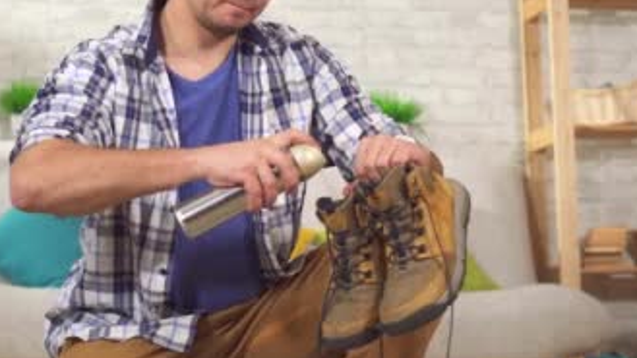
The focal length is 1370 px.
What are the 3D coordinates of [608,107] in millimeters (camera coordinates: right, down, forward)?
(1015, -251, 4851)

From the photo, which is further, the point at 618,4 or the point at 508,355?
the point at 618,4

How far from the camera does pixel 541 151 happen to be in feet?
16.4

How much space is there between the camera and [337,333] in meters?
1.90

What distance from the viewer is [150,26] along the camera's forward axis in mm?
2187

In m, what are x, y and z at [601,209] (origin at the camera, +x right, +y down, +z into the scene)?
(1.05, 0.12, 5.17)

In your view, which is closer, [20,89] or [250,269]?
[250,269]

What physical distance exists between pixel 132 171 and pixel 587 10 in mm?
3694

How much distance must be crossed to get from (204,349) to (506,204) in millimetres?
2876

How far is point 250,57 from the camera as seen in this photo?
2.24 meters

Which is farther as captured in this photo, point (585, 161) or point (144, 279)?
point (585, 161)

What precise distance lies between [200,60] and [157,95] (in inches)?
4.5

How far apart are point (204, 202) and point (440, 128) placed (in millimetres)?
3408

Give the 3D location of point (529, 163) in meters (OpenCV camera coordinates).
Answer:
(0.77, -0.06, 5.07)

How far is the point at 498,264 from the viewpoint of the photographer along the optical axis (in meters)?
4.75

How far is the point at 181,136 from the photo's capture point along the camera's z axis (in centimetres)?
215

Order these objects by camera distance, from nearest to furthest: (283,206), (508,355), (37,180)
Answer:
(37,180), (283,206), (508,355)

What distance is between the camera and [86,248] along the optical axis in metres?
2.13

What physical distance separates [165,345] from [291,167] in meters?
0.47

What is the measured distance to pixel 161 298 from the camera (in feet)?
6.90

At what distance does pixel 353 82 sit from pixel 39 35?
276 centimetres

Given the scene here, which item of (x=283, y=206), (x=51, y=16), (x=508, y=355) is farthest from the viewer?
(x=51, y=16)

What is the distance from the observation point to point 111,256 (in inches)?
83.3
